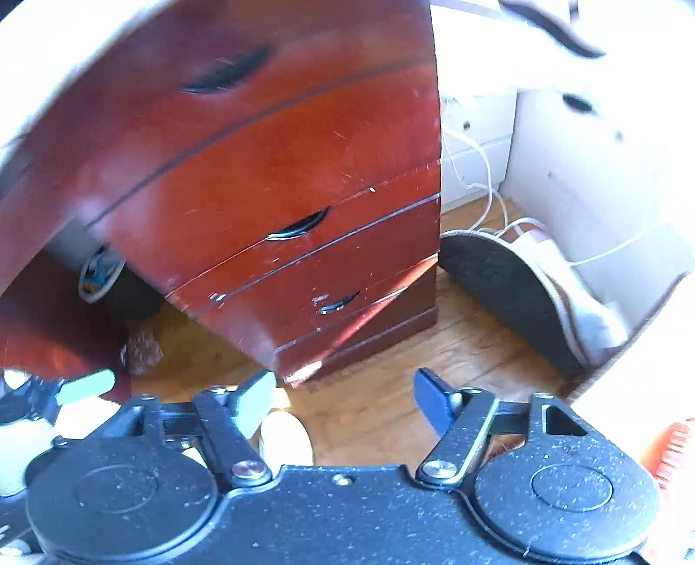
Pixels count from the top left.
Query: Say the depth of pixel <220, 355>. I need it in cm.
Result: About 81.8 centimeters.
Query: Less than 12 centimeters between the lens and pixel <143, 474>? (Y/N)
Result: Y.
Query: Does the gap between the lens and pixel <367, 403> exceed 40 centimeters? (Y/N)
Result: Y.
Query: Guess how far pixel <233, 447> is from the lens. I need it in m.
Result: 0.063 meters from the camera.
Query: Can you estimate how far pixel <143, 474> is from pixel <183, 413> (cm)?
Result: Roughly 3.2 centimeters in a straight line.
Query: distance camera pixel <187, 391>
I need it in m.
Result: Maybe 0.783 meters.
